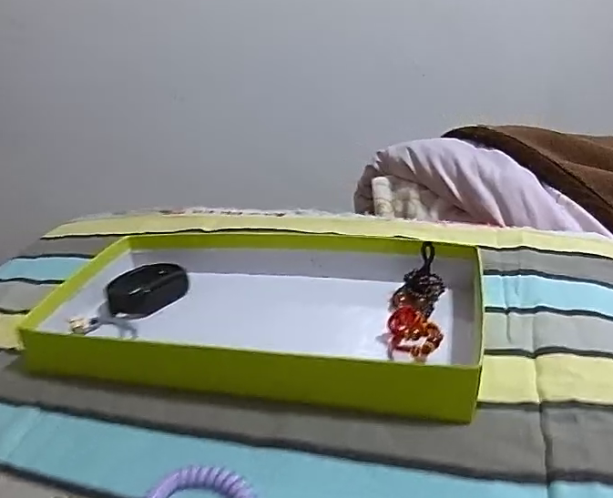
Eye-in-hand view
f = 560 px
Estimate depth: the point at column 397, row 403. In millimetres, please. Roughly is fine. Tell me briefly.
Maybe 265 mm.
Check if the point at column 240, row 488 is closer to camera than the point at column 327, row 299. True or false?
true
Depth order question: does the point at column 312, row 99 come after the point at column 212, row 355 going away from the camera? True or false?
true
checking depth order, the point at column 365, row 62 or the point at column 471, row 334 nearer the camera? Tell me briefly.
The point at column 471, row 334 sits closer.
